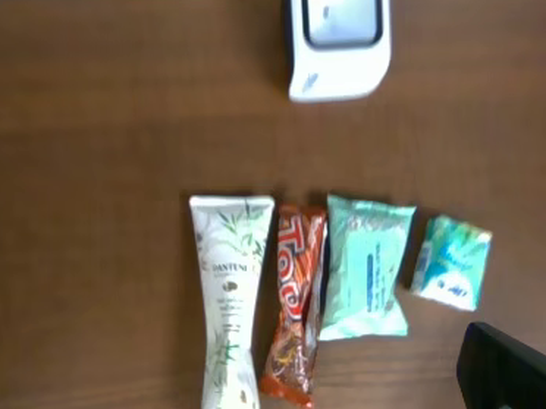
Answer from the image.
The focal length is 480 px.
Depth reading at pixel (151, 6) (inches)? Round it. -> 19 inches
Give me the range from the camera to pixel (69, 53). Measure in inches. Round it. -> 18 inches
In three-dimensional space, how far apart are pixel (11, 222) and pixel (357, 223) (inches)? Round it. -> 13 inches
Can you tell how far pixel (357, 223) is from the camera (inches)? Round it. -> 18 inches
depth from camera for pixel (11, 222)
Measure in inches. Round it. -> 17 inches
